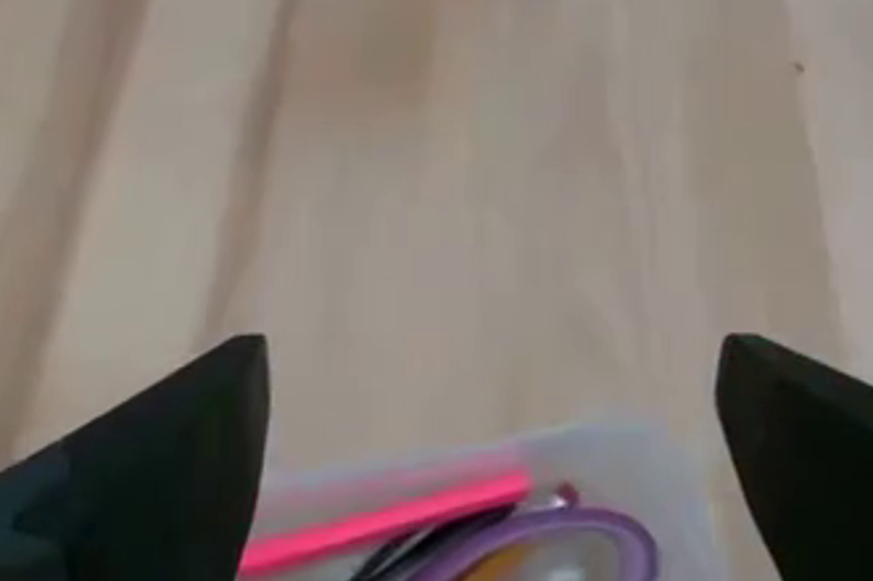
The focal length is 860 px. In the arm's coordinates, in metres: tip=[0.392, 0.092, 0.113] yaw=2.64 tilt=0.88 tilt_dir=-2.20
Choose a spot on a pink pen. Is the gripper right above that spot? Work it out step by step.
Pink pen: at (309, 545)
Where the gripper would land: (383, 524)
Offset right in the picture ≈ -0.018 m
Offset up in the picture ≈ -0.005 m
Picture right, in the arm's axes = (cos(yaw), sin(yaw)) = (cos(2.64), sin(2.64)) = (-0.877, 0.481)
Picture up, in the arm's axes = (-sin(yaw), cos(yaw)) = (-0.481, -0.877)
Move = offset right × picture right + offset up × picture up = -0.018 × (-0.877, 0.481) + (-0.005) × (-0.481, -0.877) = (0.018, -0.004) m
Target = tip + move = (0.392, 0.092) + (0.018, -0.004) = (0.410, 0.088) m
Length of the move = √(0.018² + (-0.004)²) = 0.018 m
Lined up (within 0.02 m)? 0.018 < 0.02, so yes
